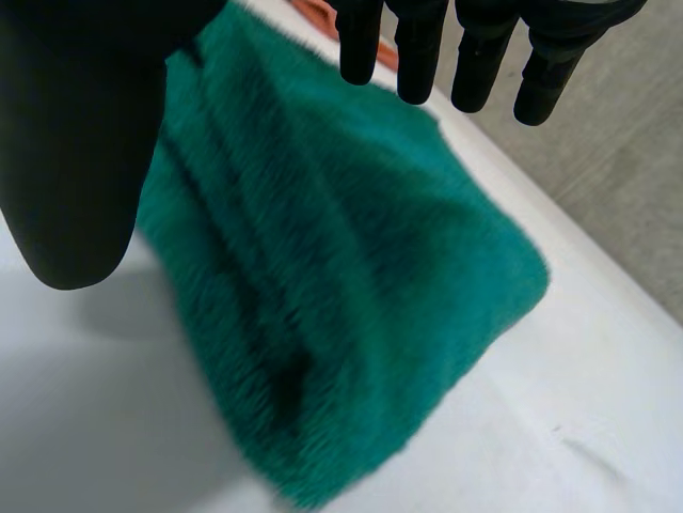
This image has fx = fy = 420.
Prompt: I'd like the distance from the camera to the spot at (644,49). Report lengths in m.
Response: 0.594m

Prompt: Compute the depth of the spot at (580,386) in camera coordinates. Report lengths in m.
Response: 0.249m

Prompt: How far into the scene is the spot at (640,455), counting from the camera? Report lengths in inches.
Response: 9.2in

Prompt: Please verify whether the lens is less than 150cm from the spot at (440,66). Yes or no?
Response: yes

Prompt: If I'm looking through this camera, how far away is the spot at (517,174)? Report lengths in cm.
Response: 65.0cm

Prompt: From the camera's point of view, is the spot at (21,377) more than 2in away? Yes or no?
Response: yes

